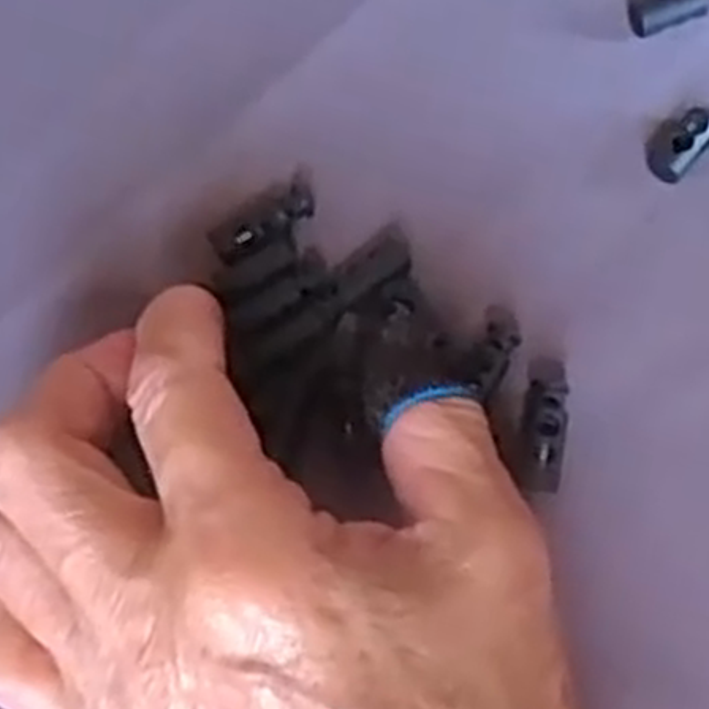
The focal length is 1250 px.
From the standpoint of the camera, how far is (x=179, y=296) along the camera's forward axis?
254mm

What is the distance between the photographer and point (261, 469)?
22.6 centimetres

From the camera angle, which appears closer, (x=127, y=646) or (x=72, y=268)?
(x=127, y=646)

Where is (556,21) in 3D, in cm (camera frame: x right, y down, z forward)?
(5.1, -8.5, 31.4)

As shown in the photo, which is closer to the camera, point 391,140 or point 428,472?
point 428,472

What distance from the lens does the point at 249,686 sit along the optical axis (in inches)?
8.39

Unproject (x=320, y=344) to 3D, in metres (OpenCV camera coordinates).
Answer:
(-0.008, -0.002, 0.282)

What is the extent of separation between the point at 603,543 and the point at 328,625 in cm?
8.6

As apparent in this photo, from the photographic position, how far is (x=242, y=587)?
0.694 feet

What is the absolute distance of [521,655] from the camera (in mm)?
222

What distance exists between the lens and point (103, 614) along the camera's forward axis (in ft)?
0.741

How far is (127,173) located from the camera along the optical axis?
0.994 ft

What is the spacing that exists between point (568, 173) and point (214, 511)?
0.436 feet

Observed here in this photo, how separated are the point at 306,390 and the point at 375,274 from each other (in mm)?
33

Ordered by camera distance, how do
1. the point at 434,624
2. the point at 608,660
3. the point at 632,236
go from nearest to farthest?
the point at 434,624 → the point at 608,660 → the point at 632,236

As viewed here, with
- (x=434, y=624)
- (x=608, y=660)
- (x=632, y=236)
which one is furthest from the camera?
(x=632, y=236)

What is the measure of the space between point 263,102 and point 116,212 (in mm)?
45

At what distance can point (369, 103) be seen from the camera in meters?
0.304

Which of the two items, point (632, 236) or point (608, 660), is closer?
point (608, 660)

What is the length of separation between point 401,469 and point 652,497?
0.067 meters

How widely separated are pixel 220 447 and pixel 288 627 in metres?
0.035

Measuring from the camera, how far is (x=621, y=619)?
0.889 feet

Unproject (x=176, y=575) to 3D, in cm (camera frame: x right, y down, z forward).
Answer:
(-3.0, 3.8, 21.7)
